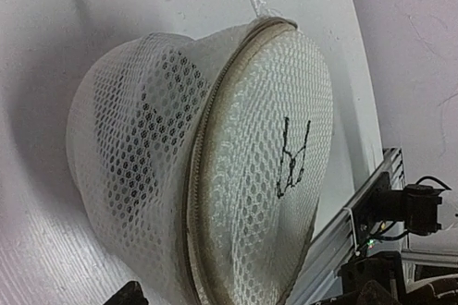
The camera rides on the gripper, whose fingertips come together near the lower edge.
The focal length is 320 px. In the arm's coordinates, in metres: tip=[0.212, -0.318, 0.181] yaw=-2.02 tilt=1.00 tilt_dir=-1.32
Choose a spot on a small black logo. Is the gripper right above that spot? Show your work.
Small black logo: at (289, 160)
Going straight down, the gripper lands at: (201, 284)
Offset right in the picture: about 0.052 m
Offset up in the picture: about 0.051 m
Picture right, in the arm's axes = (cos(yaw), sin(yaw)) = (cos(-2.02), sin(-2.02)) = (-0.434, -0.901)
Picture up, in the arm's axes = (-sin(yaw), cos(yaw)) = (0.901, -0.434)
Move = offset right * picture right + offset up * picture up = 0.052 * (-0.434, -0.901) + 0.051 * (0.901, -0.434) = (0.023, -0.069) m
New position = tip + move = (0.212, -0.318) + (0.023, -0.069) = (0.235, -0.387) m
Length of the move = sqrt(0.023^2 + (-0.069)^2) = 0.073 m
Lined up (within 0.02 m)? 0.073 >= 0.02, so no
